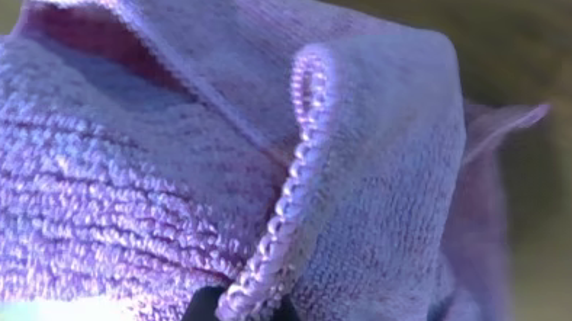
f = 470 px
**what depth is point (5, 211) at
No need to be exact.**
9 centimetres

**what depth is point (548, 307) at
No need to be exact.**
25 centimetres

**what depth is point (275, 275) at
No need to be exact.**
8 centimetres

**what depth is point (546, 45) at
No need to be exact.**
24 centimetres

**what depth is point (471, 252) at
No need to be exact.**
25 centimetres

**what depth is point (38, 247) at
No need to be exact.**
9 centimetres

